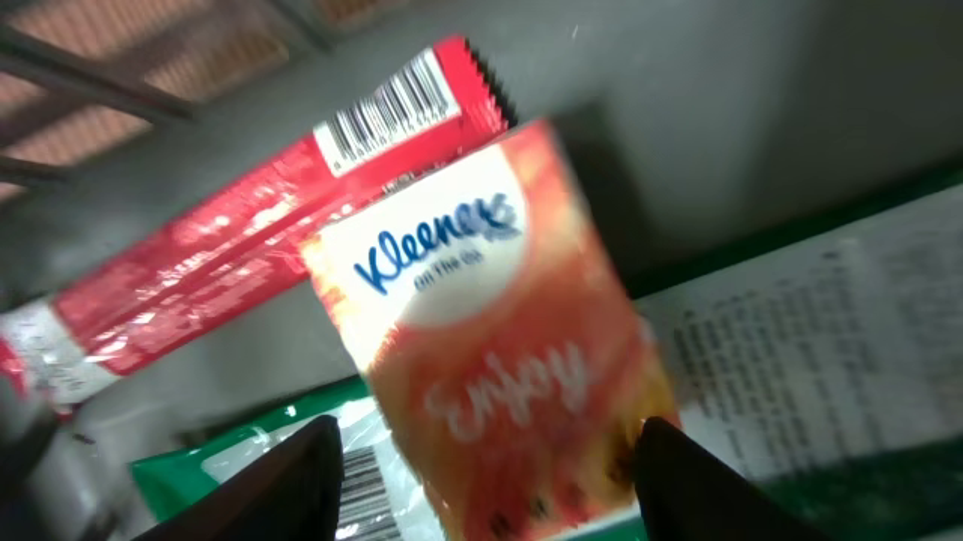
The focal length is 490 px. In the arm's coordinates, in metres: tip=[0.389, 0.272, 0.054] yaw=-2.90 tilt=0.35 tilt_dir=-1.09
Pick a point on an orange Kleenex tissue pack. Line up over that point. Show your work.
Orange Kleenex tissue pack: at (500, 343)
Where the gripper would land: (481, 444)
Error right in the image ≈ 0.003 m
Error up in the image ≈ 0.021 m
Image right, in the arm's axes = (cos(yaw), sin(yaw)) = (cos(-2.90), sin(-2.90)) = (-0.971, -0.239)
Image up, in the arm's axes = (-sin(yaw), cos(yaw)) = (0.239, -0.971)
Move = error right × image right + error up × image up = 0.003 × (-0.971, -0.239) + 0.021 × (0.239, -0.971) = (0.002, -0.021) m
Goal = tip + move = (0.389, 0.272) + (0.002, -0.021) = (0.391, 0.251) m
Length of the move = √(0.002² + (-0.021)²) = 0.021 m
Lined up before moving (within 0.02 m)? 0.021 ≥ 0.02, so no
